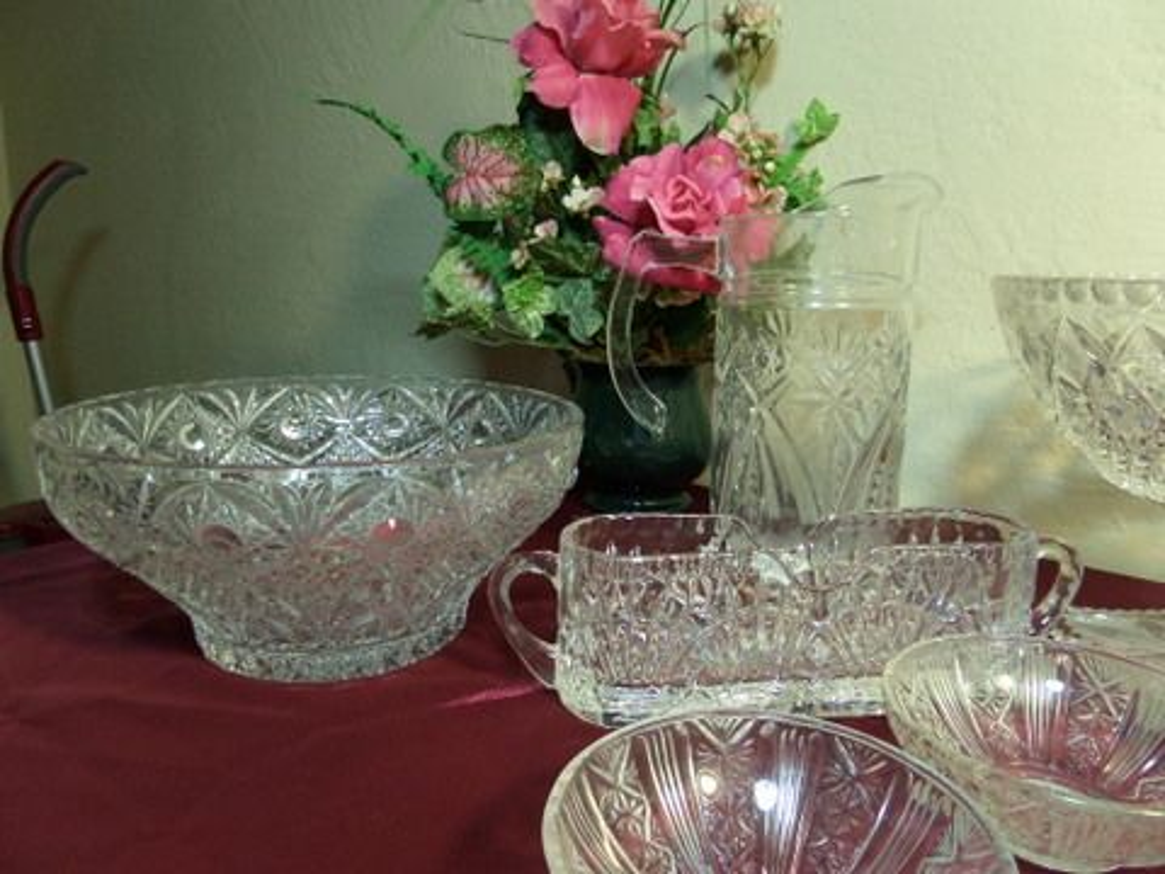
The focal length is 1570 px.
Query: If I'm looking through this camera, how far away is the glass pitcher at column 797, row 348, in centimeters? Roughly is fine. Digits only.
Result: 92
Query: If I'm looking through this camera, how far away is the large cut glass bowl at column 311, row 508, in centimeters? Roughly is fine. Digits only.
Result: 77
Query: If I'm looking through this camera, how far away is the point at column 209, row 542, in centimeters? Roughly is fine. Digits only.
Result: 77
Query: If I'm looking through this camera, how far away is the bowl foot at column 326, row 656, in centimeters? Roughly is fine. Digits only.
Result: 82
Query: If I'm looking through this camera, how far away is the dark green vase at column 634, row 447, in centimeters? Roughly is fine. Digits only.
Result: 103
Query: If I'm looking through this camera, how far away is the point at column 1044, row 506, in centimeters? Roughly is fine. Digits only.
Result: 97
